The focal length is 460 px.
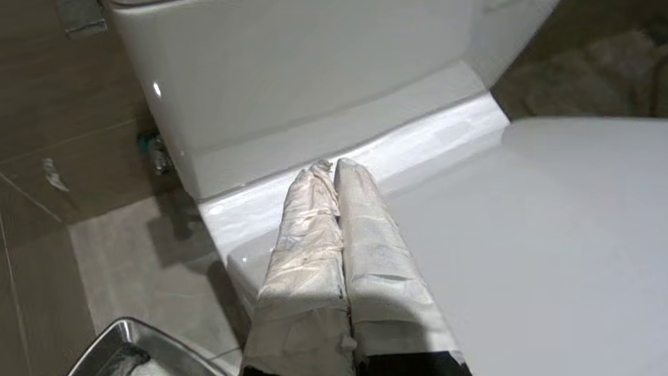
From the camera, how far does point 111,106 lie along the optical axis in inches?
26.39

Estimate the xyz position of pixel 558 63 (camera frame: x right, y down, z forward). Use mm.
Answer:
(531, -296, 1151)

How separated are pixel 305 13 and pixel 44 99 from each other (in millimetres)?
478

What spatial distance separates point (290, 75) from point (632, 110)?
101.0 centimetres

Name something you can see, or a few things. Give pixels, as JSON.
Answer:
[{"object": "white lid", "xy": [578, 260]}]

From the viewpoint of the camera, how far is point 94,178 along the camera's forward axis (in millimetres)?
803

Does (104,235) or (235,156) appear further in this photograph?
(104,235)

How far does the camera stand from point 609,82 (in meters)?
1.13

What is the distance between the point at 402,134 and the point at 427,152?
3.7 cm

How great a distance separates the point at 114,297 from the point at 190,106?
26.33 inches

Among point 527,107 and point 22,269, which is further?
point 527,107

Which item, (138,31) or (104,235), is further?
(104,235)

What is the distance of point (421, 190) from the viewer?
494mm

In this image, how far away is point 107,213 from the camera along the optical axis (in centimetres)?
92.3

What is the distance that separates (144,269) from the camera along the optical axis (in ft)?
2.91

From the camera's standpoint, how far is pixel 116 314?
2.768 ft

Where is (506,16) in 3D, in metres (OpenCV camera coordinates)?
(0.160, -0.160, 0.448)

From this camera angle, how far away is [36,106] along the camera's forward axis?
60.0 cm
